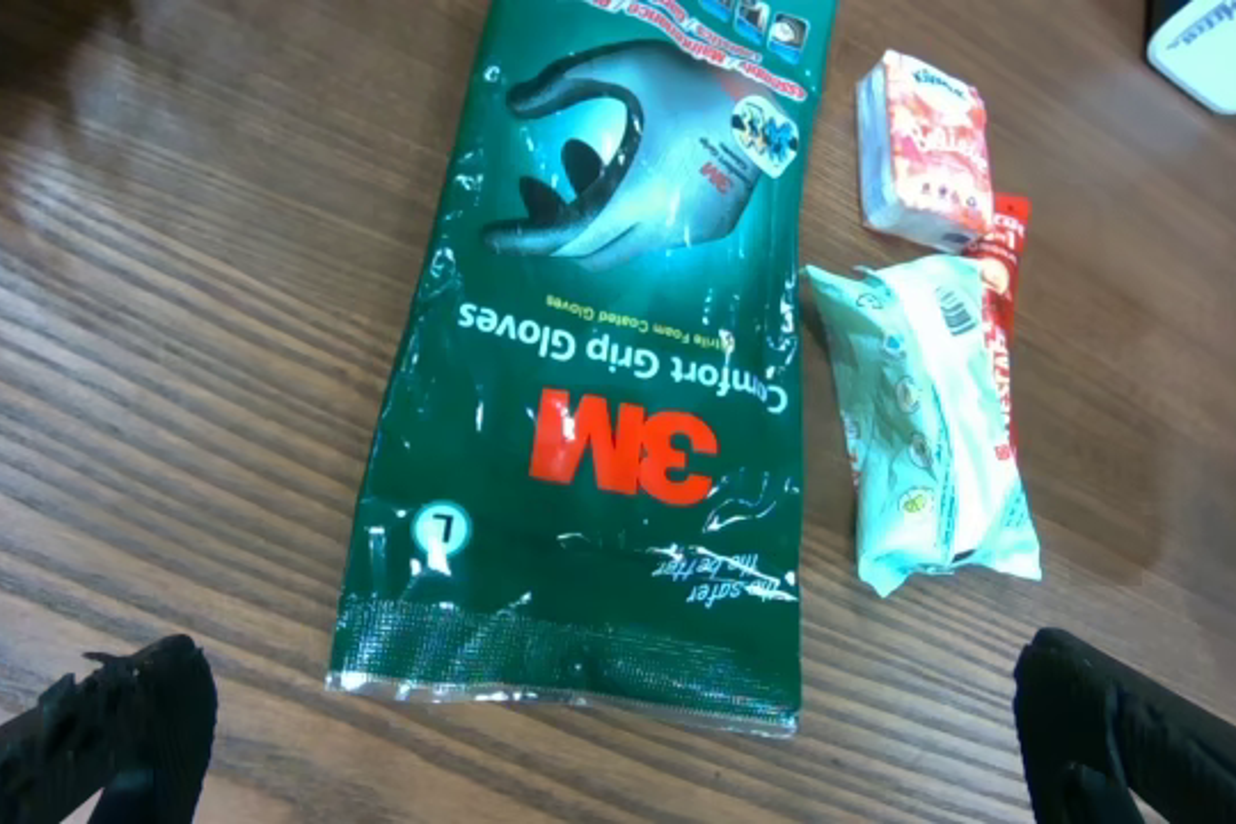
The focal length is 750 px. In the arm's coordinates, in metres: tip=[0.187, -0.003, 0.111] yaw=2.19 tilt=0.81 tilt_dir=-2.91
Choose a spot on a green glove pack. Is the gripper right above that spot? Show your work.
Green glove pack: pixel (571, 573)
Going straight down, the gripper lands at: (462, 646)
Gap right in the picture ~ 0.030 m
Gap up in the picture ~ 0.021 m
Picture right, in the arm's axes = (cos(yaw), sin(yaw)) = (cos(2.19), sin(2.19)) = (-0.580, 0.814)
Picture up, in the arm's axes = (-sin(yaw), cos(yaw)) = (-0.814, -0.580)
Move = gap right * picture right + gap up * picture up = 0.030 * (-0.580, 0.814) + 0.021 * (-0.814, -0.580) = (-0.034, 0.012) m
Target = tip + move = (0.187, -0.003) + (-0.034, 0.012) = (0.153, 0.009) m
Distance to move = sqrt((-0.034)**2 + 0.012**2) = 0.036 m
Lined up (within 0.02 m)? 0.036 >= 0.02, so no
